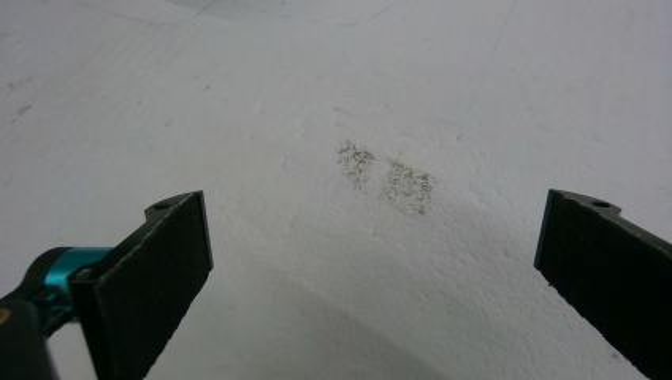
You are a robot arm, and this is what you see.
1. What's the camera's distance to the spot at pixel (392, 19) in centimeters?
approximately 22.0 centimeters
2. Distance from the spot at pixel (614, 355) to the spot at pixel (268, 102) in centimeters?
approximately 19.1 centimeters
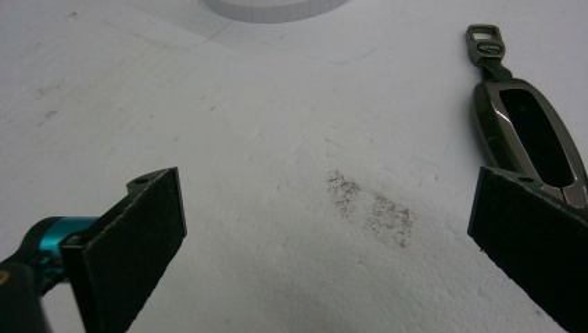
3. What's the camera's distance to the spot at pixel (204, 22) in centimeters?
approximately 27.2 centimeters
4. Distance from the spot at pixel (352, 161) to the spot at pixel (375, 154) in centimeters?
approximately 1.4 centimeters
